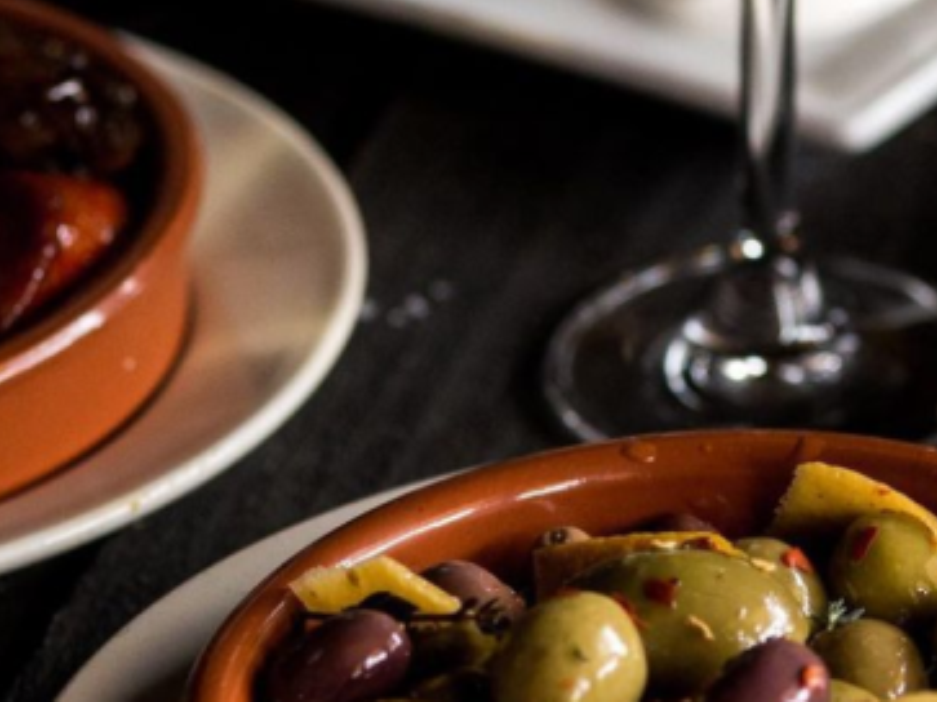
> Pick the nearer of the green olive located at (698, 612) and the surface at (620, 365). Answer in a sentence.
The green olive located at (698, 612) is in front.
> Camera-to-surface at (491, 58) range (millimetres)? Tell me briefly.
About 645 mm.
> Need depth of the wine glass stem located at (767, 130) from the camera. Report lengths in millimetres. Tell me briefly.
546 mm.
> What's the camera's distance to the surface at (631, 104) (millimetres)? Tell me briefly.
631 mm from the camera.
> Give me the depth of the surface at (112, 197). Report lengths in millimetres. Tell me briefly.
Maybe 517 mm.
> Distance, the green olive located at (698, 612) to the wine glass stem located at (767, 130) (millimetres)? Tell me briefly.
About 141 mm.
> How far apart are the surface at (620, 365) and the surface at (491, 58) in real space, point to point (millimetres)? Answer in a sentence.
That's roughly 105 mm.
